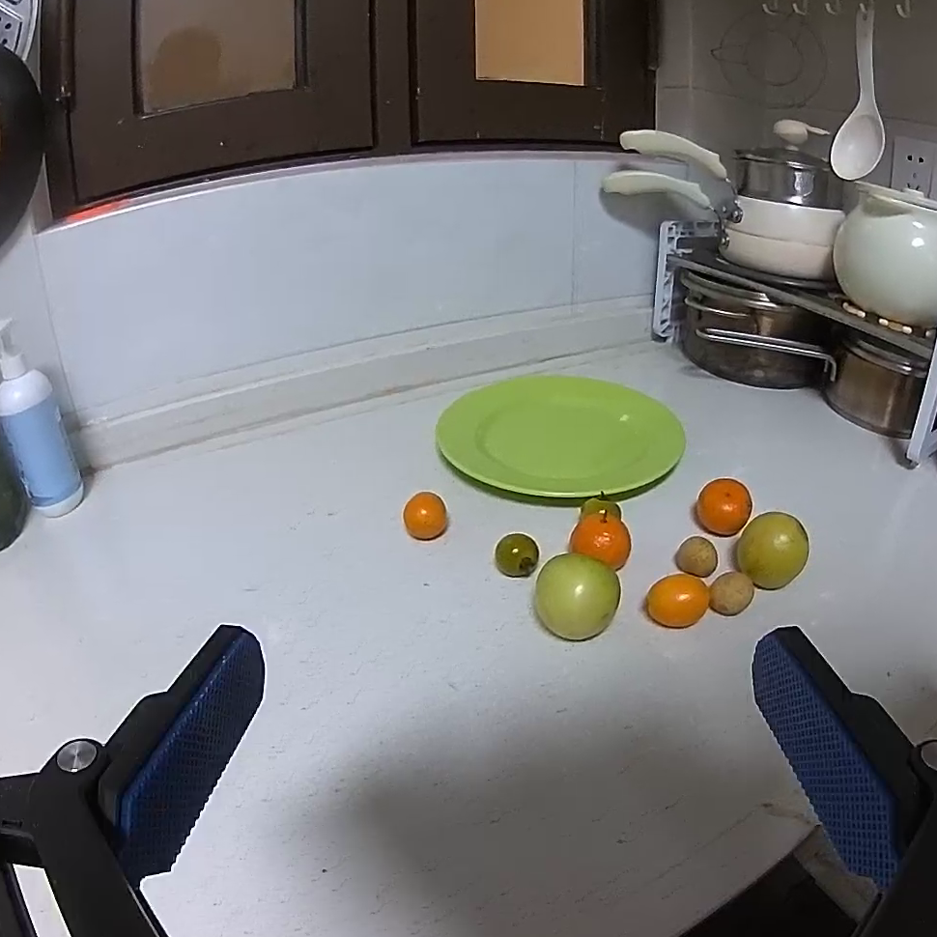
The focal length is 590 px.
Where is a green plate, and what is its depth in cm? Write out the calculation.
Location: (527, 436)
Opposite edges: (436, 437), (684, 437)
Size in the image = 684 - 436 = 248 px
Physical size: about 21.9 cm
Distance = focal length * physical size / size in the image = 590 * 21.9 / 248 = 52.1 cm
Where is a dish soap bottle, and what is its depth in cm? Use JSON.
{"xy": [29, 413], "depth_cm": 38.3}
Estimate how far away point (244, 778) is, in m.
0.247
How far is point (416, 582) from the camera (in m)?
0.381
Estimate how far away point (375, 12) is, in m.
0.500
